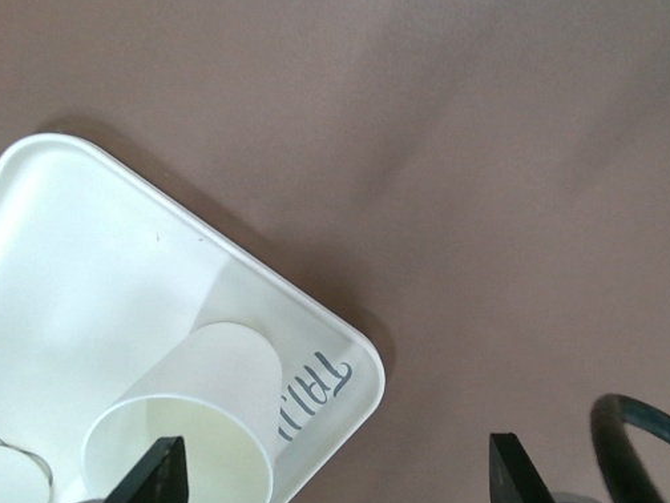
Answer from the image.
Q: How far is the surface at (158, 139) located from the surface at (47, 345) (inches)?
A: It comes to 5.2 inches.
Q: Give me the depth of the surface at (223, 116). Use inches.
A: Estimated at 9.7 inches.
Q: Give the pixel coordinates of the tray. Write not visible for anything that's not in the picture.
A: (75, 240)
